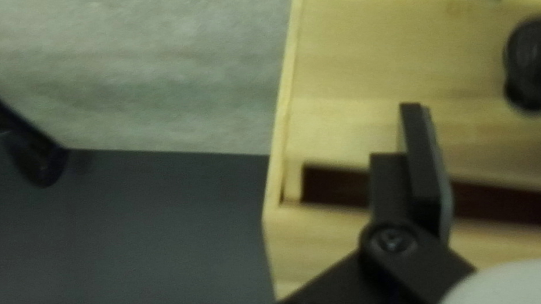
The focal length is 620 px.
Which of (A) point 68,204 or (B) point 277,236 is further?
(A) point 68,204

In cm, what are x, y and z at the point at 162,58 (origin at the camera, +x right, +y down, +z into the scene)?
(-7.9, -7.0, 47.1)

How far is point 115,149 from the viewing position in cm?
67.4

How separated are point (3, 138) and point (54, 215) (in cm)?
13.6

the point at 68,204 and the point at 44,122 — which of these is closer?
the point at 44,122

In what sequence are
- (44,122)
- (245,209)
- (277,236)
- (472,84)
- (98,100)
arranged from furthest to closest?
(245,209) > (44,122) > (98,100) > (277,236) > (472,84)

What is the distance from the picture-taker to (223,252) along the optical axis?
0.663 m

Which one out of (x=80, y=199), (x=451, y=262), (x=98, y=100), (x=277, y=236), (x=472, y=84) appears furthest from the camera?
(x=80, y=199)

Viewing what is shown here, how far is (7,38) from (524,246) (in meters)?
0.399

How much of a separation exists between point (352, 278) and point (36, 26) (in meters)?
0.406

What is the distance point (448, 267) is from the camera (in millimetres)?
96

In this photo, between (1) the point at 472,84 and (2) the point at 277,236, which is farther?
(2) the point at 277,236

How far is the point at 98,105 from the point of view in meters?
0.572

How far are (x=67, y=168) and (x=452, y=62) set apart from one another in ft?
1.915

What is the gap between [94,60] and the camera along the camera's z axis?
0.490 metres

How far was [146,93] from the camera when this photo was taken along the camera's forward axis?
0.534 metres

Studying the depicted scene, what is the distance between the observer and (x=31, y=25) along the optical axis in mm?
455

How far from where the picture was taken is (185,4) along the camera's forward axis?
398 millimetres

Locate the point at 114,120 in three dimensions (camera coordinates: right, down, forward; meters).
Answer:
(-0.143, -0.030, 0.598)

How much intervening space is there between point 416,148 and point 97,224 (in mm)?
625

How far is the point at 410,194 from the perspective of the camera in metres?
0.116

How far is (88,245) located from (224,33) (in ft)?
1.193

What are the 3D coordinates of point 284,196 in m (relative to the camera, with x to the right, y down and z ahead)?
(0.005, 0.016, 0.228)
